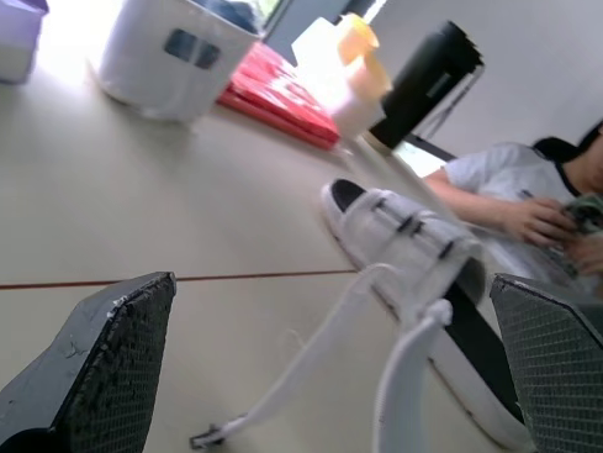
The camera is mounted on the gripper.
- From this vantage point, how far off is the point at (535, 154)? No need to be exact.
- 116 cm
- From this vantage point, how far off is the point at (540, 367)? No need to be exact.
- 8 cm
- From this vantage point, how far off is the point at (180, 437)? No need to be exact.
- 19 cm
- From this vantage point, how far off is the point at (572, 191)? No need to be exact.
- 110 cm
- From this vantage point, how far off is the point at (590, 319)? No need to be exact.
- 7 cm
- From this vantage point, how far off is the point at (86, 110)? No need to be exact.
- 33 cm
